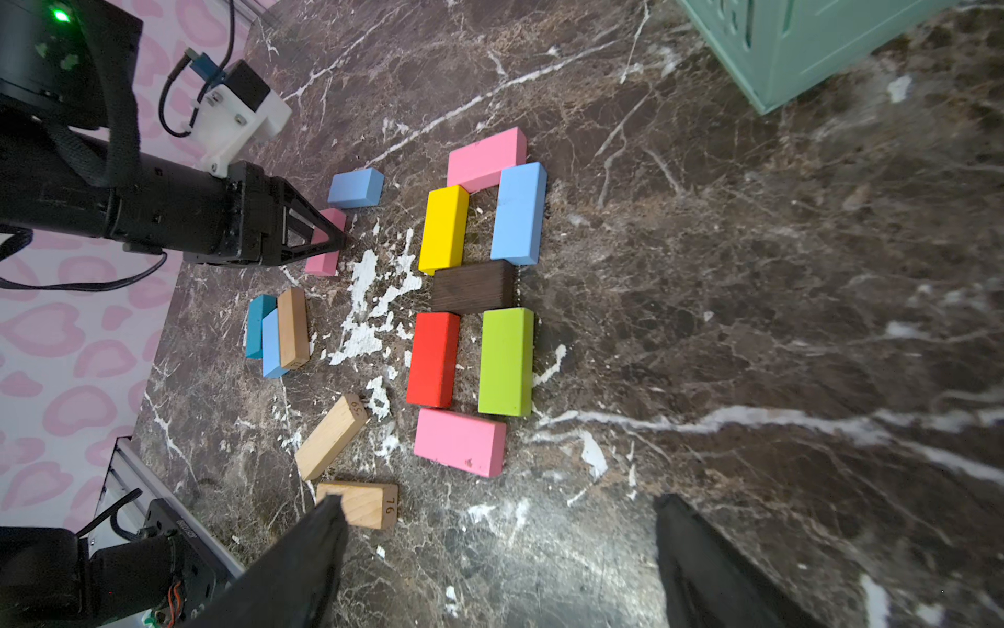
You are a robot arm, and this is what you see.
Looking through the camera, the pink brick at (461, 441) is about 218 mm away.
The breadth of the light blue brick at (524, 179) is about 31 mm.
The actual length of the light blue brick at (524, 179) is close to 63 mm.
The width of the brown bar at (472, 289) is 32 mm.
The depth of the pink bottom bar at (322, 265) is 338 mm.
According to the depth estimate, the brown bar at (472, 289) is 238 mm from the camera.
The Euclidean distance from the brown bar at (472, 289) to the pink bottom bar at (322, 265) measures 184 mm.
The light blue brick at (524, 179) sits 232 mm from the camera.
